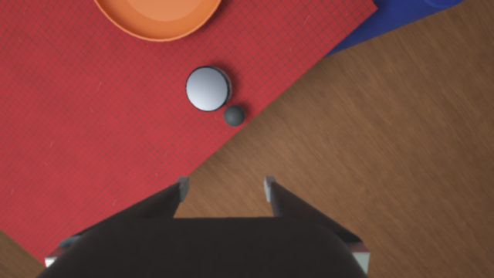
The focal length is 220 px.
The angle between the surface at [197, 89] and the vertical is 90 degrees.
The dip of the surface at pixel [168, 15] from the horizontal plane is 0 degrees.
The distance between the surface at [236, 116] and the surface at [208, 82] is 8 cm.
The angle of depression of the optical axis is 74 degrees.
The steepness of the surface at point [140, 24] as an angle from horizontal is 26 degrees.
